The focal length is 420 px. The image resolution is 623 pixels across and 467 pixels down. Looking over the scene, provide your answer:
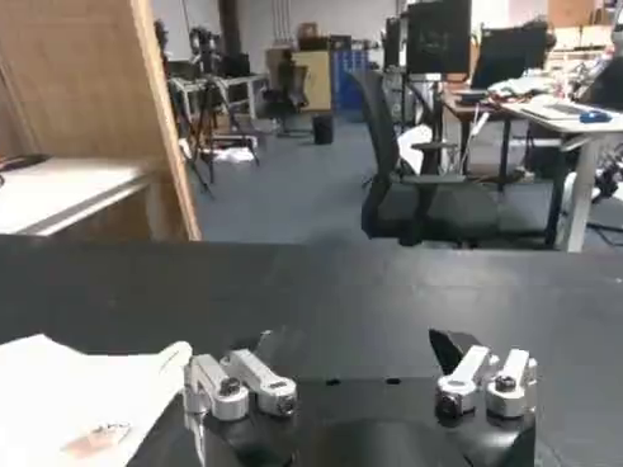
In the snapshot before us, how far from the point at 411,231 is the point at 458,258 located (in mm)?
1016

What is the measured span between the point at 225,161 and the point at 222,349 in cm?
442.4

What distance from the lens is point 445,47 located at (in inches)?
81.20

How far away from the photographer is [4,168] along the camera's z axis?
1286mm

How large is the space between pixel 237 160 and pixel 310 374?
444.1cm

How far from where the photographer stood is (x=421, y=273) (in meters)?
0.509

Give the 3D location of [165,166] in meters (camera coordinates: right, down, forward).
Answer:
(-0.432, -0.197, 1.257)

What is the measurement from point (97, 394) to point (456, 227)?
1.376 meters

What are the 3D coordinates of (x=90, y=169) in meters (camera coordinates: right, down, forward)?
(-0.641, -0.186, 1.238)

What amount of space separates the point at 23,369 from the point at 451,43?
2.208m

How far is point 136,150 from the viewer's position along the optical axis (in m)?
1.553

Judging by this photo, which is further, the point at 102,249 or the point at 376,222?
the point at 376,222

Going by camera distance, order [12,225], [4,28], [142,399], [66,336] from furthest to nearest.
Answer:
[4,28]
[12,225]
[66,336]
[142,399]

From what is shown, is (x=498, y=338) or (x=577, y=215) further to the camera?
(x=577, y=215)

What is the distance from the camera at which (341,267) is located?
1.780 feet

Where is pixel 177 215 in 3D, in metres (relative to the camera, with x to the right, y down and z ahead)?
(-0.399, -0.054, 1.257)

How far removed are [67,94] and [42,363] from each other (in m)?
1.374

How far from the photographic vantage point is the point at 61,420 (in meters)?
0.330

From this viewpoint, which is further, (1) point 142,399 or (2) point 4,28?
(2) point 4,28

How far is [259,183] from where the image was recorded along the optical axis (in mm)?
3854

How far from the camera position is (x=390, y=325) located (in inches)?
16.44

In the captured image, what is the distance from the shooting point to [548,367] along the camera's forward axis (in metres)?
0.343

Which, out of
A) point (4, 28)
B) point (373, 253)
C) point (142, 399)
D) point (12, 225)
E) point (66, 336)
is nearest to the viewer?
point (142, 399)
